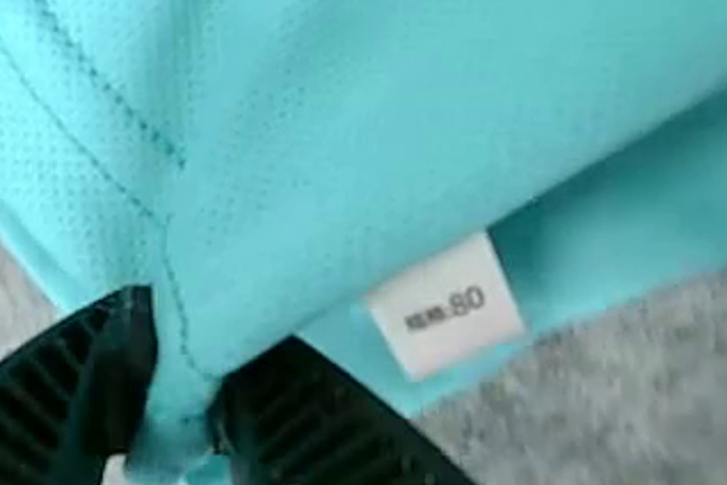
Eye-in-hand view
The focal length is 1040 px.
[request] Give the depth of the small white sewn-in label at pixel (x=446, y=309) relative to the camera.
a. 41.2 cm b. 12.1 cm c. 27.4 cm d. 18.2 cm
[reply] b. 12.1 cm
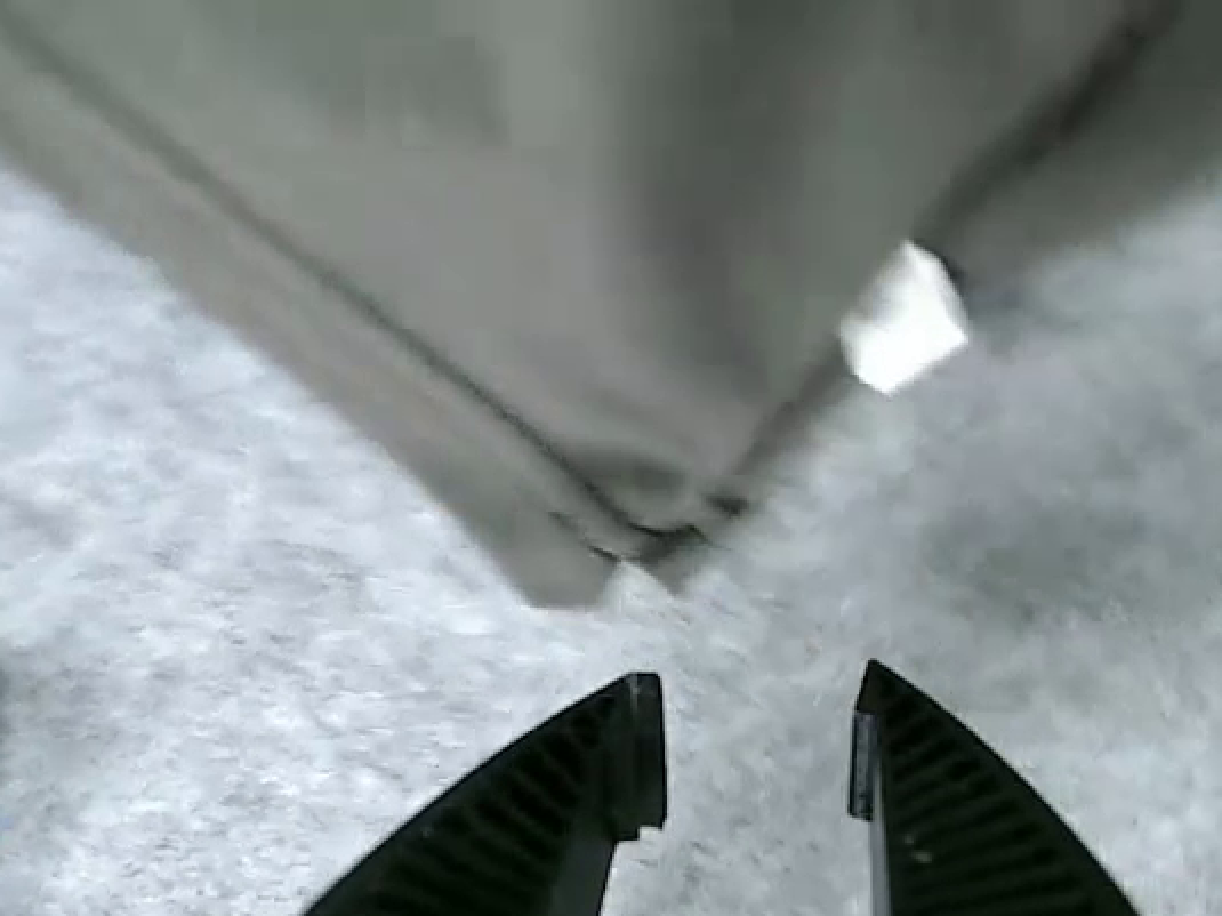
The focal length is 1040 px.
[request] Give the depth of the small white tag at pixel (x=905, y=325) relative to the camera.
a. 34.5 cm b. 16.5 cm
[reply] b. 16.5 cm
